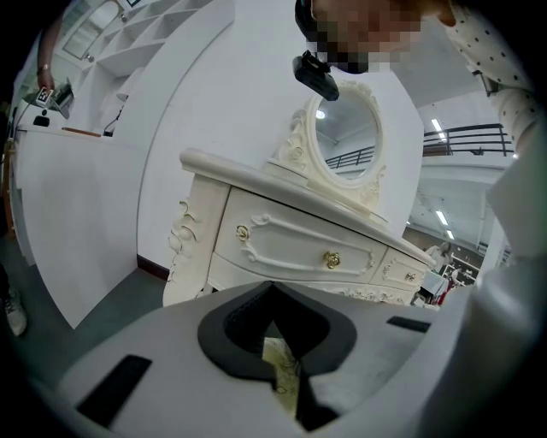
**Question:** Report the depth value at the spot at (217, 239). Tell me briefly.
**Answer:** The camera sees the spot at (217, 239) at a depth of 21 cm.

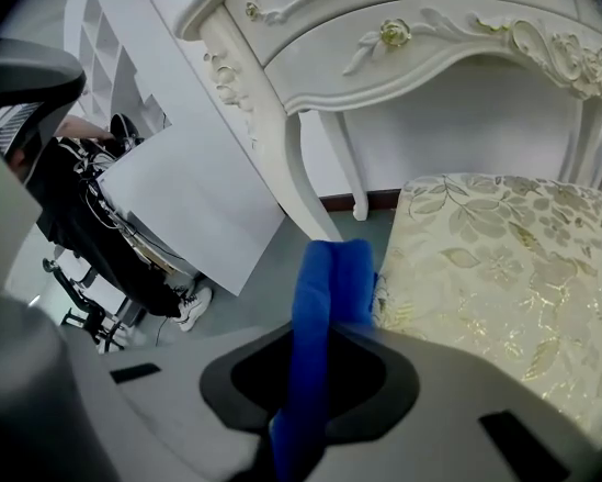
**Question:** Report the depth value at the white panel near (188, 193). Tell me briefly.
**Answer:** The camera sees the white panel near (188, 193) at a depth of 60 cm.

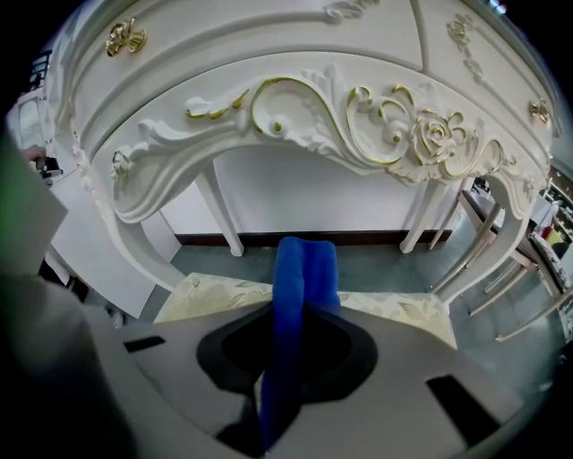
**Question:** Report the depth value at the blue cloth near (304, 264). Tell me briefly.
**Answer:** The camera sees the blue cloth near (304, 264) at a depth of 11 cm.

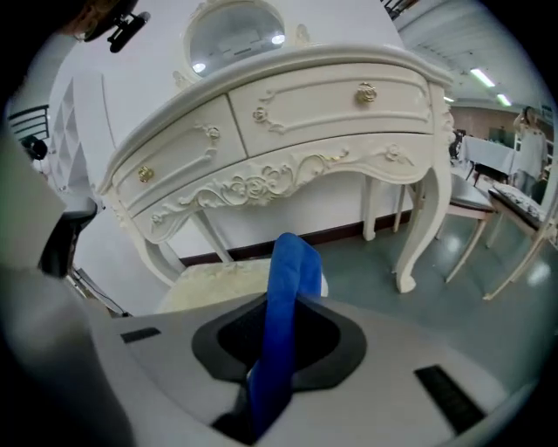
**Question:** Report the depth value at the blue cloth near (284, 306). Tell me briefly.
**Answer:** The camera sees the blue cloth near (284, 306) at a depth of 9 cm.

